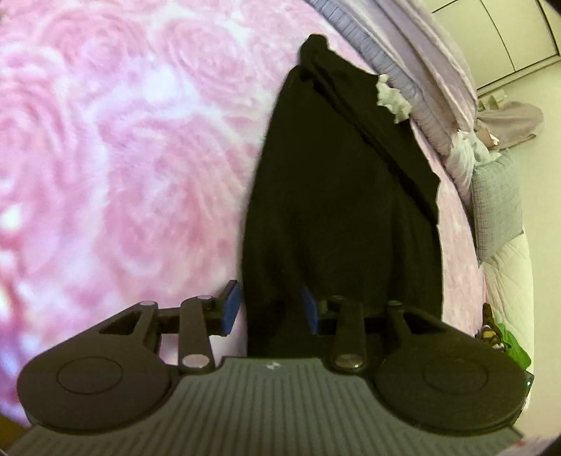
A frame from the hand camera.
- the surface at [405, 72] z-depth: 53.3 centimeters
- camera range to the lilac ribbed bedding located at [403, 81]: 55.4 centimeters
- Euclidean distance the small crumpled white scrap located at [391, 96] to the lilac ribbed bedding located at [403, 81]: 20.3 centimeters
